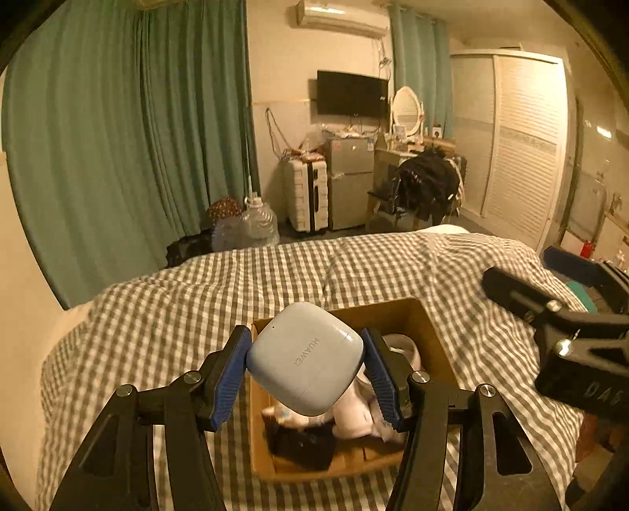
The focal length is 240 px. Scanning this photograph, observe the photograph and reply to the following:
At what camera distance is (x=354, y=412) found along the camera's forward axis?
24.0 centimetres

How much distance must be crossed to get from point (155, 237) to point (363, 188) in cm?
176.2

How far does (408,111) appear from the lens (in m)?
1.948

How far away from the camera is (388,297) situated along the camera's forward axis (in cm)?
42.2

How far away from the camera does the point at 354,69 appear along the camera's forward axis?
1.658 m

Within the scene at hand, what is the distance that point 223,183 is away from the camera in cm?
211.1

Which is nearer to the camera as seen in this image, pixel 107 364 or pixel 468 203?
pixel 107 364

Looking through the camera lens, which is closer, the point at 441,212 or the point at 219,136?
the point at 441,212

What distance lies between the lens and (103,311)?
0.263 m

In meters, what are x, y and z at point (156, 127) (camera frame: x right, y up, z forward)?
(-1.249, 1.196, 1.500)

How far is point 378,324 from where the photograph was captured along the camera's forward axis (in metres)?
0.317

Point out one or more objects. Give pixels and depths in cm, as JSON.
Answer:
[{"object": "white earbud case", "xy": [305, 359], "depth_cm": 9.8}, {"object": "checked bedspread", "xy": [157, 314], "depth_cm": 32.6}]

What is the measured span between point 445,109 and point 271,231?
2.490 m

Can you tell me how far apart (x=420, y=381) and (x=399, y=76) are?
108.98 inches

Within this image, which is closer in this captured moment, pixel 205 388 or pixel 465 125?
pixel 205 388

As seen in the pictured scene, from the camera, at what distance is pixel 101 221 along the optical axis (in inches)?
33.76

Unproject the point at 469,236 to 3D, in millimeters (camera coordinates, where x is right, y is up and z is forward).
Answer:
(443, 90, 538)

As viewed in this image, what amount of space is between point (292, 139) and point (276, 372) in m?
2.196
